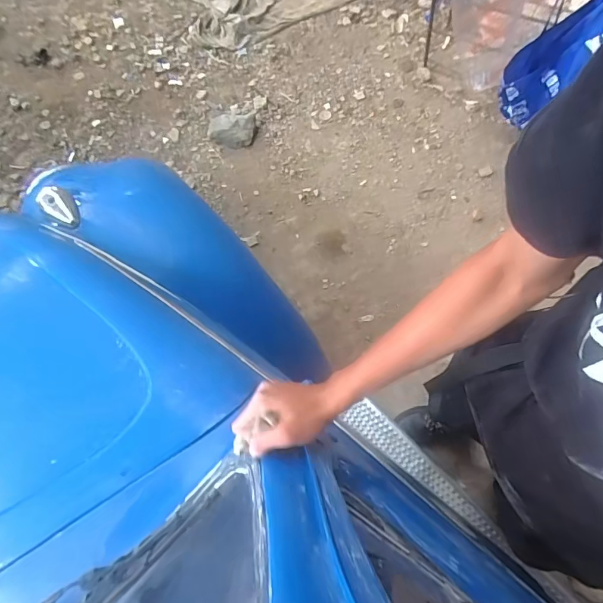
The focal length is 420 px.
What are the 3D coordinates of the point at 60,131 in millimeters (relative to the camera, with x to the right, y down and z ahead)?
(-1076, -757, 1864)

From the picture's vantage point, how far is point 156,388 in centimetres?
61.8

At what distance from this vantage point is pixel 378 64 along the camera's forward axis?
185.3cm

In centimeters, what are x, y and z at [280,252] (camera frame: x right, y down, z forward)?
(-8.3, -19.0, 164.2)

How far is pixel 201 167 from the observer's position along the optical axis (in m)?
1.806

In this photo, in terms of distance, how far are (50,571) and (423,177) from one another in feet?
5.373

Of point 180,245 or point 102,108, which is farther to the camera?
point 102,108

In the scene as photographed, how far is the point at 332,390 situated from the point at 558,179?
11.48 inches

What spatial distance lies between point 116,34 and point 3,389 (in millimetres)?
1959

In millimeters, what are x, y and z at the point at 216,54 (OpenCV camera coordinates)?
(-397, -1154, 1955)

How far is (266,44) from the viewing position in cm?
192.5

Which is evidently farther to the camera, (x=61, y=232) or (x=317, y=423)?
(x=61, y=232)

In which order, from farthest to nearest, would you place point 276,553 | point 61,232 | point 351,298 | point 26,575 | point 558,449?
point 351,298 > point 61,232 > point 26,575 > point 558,449 > point 276,553

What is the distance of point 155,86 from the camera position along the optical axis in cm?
193.7

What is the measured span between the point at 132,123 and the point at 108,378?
5.416 ft

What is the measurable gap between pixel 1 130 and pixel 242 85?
1087 millimetres

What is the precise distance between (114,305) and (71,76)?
1780 millimetres

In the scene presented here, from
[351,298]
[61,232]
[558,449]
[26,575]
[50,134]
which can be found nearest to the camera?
[558,449]

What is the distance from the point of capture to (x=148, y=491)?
546 millimetres

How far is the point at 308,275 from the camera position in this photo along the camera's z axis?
5.232 ft

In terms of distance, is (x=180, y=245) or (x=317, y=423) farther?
(x=180, y=245)

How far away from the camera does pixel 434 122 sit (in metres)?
1.748

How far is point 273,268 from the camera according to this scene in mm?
1613
